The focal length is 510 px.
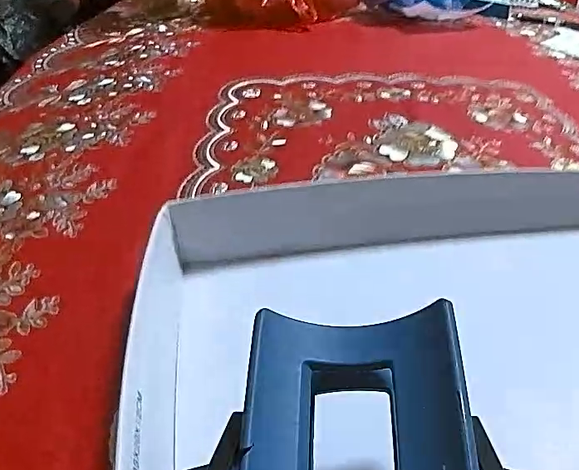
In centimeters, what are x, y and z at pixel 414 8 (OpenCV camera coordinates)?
(14.3, -28.3, 57.7)

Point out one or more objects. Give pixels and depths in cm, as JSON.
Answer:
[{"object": "shallow white tray", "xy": [444, 214], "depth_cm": 23.0}]

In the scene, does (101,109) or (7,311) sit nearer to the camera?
(7,311)

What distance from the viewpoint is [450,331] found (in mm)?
107

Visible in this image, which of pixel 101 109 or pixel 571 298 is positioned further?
pixel 101 109

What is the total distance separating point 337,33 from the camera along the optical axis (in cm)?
55.3

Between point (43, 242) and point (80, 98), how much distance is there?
0.766ft

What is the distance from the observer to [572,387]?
0.537 feet

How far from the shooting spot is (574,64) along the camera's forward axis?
1.630 feet

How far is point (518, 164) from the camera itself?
30.3cm

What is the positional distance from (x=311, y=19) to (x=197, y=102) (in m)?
0.250

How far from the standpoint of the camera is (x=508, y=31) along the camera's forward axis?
0.596 m

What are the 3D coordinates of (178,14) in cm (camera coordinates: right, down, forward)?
(-16.6, -32.2, 68.7)

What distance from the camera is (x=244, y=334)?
0.648 ft

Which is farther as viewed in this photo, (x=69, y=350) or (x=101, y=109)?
(x=101, y=109)

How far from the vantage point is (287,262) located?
229mm

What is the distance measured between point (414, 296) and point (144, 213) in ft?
0.502

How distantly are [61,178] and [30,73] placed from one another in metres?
0.323
